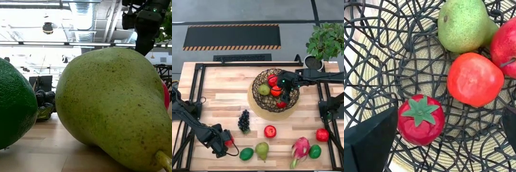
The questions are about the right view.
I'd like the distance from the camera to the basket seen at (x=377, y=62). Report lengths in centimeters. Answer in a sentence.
I'd estimate 22.9cm.
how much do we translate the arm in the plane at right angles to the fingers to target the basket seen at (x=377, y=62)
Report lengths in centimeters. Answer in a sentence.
Move the gripper 9.7cm to the left and 0.9cm up.
